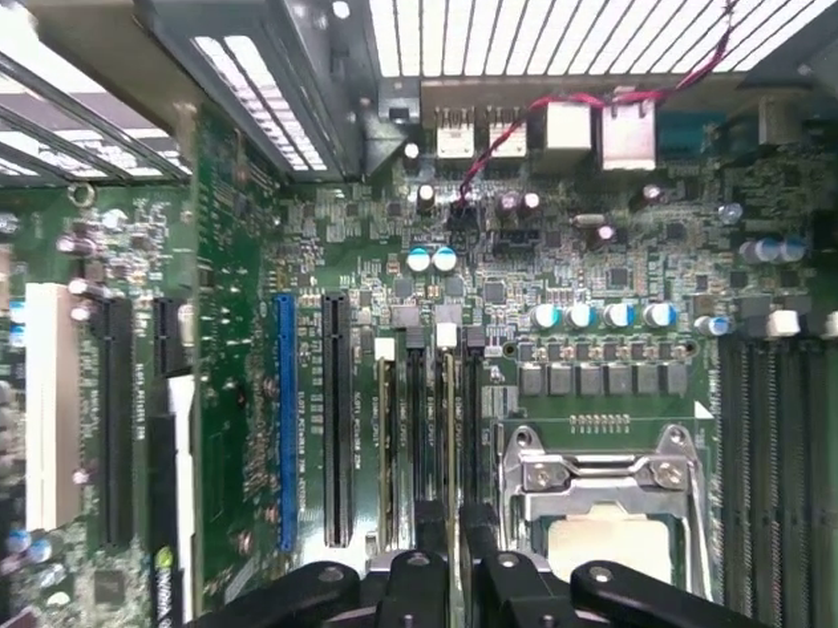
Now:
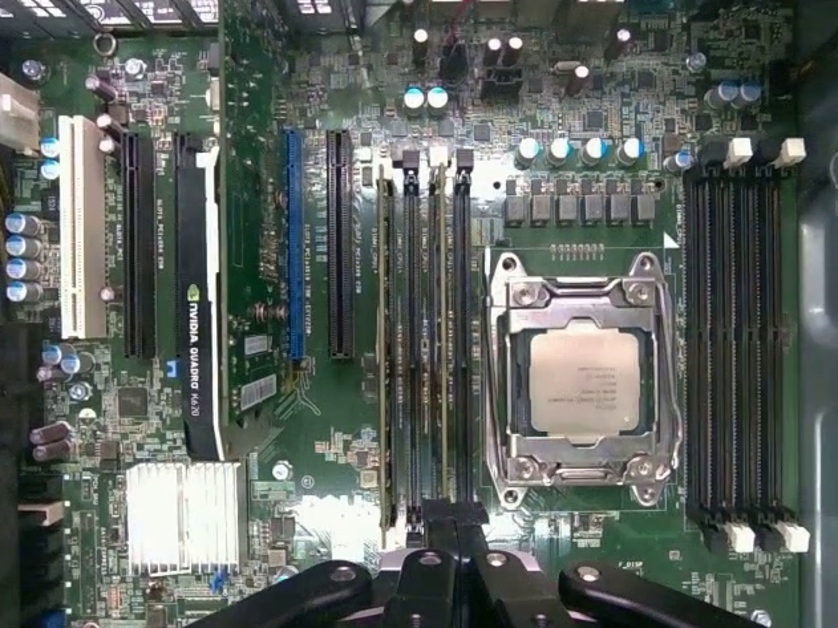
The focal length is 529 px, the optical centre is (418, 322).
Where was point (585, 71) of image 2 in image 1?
[608, 231]
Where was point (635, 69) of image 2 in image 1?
[663, 221]
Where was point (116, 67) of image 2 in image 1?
[93, 218]
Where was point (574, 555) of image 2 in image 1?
out of view
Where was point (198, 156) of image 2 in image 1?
[171, 382]
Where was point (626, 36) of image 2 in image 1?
[653, 192]
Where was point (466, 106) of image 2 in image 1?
[477, 263]
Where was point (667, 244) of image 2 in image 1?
[699, 415]
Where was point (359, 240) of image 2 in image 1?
[358, 411]
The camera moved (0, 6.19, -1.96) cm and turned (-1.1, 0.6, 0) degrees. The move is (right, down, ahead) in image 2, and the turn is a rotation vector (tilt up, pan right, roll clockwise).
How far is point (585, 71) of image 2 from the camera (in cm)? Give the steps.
In image 1: (608, 231)
Lens distortion: small
With the camera's turn undone = (608, 231) rotated by (1.1, -0.6, 0) degrees = (602, 221)
Parallax in y = 221 - 71 = 150 px
Pixels from centre = 221 - 322 = -101 px
Depth = (focal length · move down - pixels from centre · move ahead) / parallax = (529 · 6.19 - (-101) · (-1.96)) / 150 = (3274.51 - 197.96) / 150 = 3076.55 / 150 = 20.5 cm
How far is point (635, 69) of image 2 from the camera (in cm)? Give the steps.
In image 1: (663, 221)
Lens distortion: small
With the camera's turn undone = (663, 221) rotated by (1.1, -0.6, 0) degrees = (657, 211)
Parallax in y = 211 - 69 = 142 px
Pixels from centre = 211 - 322 = -111 px
Depth = (focal length · move down - pixels from centre · move ahead) / parallax = (529 · 6.19 - (-111) · (-1.96)) / 142 = (3274.51 - 217.56) / 142 = 3056.95 / 142 = 21.5 cm
